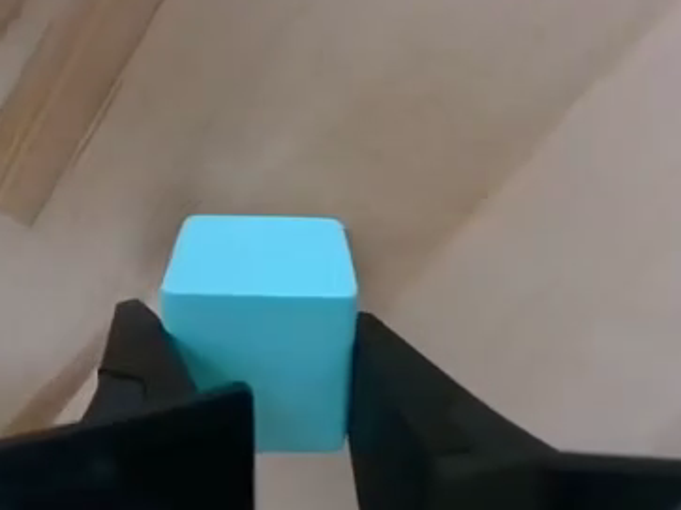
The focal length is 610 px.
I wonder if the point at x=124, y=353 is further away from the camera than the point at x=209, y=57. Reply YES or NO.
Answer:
NO
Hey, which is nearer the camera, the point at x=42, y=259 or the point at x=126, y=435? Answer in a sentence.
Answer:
Comparing the point at x=42, y=259 with the point at x=126, y=435, the nearer to the camera is the point at x=126, y=435.
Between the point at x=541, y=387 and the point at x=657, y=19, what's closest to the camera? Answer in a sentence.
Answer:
In the depth comparison of the point at x=541, y=387 and the point at x=657, y=19, the closer one is the point at x=657, y=19.
